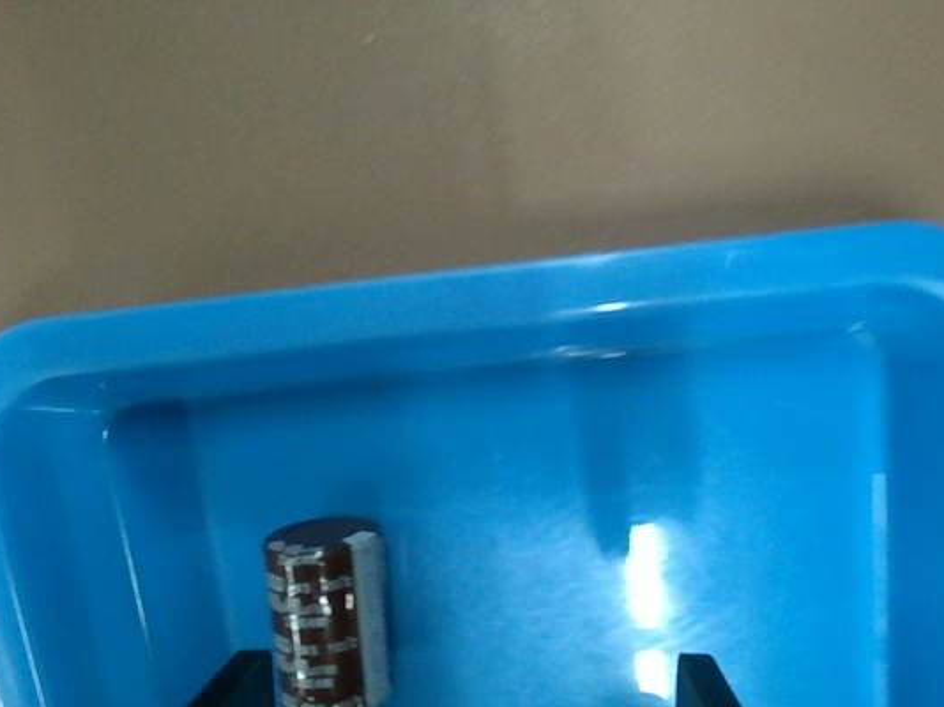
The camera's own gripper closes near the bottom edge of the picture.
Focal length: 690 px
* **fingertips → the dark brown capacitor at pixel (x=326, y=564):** 1.9in
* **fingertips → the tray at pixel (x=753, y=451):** 3.8in
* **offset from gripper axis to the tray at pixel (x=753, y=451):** right by 3.0in, then up by 2.1in
